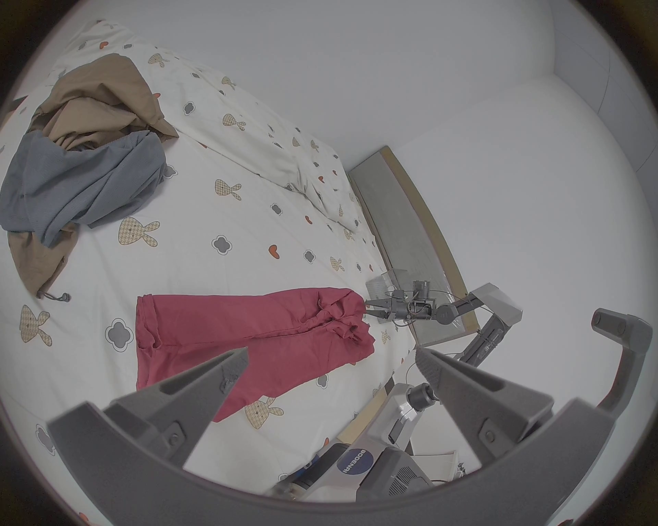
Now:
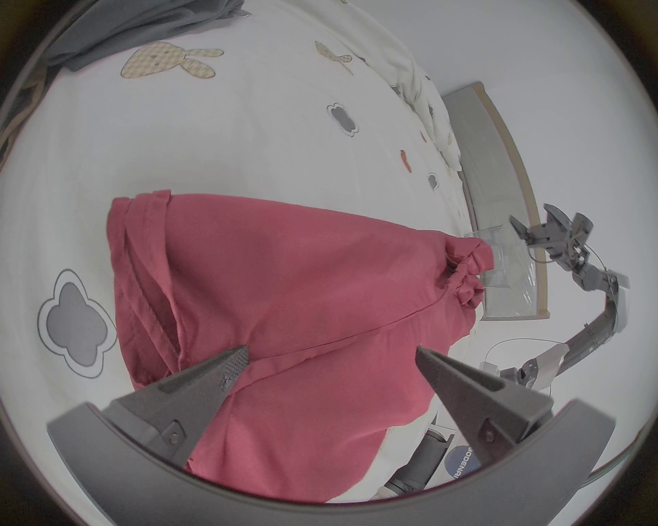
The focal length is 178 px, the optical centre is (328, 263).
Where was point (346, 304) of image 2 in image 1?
[209, 333]
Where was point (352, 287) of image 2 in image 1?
[212, 327]
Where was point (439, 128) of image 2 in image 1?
[328, 206]
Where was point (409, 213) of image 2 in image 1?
[270, 286]
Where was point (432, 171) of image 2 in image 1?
[308, 249]
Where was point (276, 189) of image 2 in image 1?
[184, 292]
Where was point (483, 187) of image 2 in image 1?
[393, 236]
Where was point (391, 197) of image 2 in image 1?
[251, 281]
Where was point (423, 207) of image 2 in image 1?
[290, 278]
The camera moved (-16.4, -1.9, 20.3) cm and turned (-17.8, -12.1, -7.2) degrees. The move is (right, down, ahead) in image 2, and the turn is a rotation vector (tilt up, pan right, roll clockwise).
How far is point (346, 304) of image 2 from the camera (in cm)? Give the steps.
Match in image 1: (209, 333)
Lens distortion: too large to triangulate
Depth by eye ≈ 11.7 cm
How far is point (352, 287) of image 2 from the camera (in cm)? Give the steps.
Match in image 1: (212, 327)
Lens distortion: too large to triangulate
Depth by eye ≈ 11.9 cm
